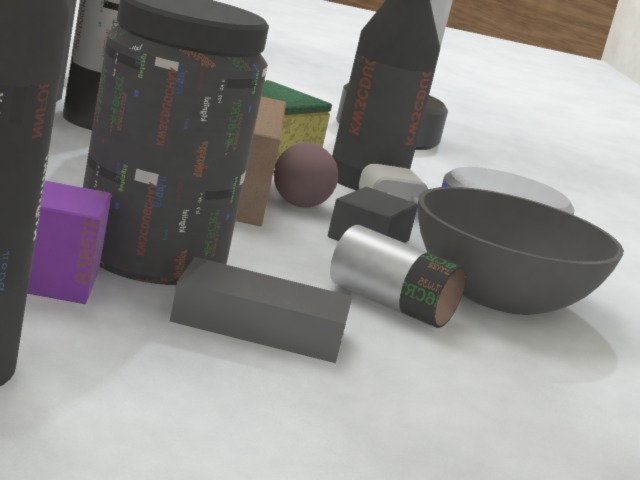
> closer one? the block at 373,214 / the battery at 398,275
the battery
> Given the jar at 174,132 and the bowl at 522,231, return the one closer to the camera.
the jar
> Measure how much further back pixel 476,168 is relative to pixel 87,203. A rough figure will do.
0.25 metres
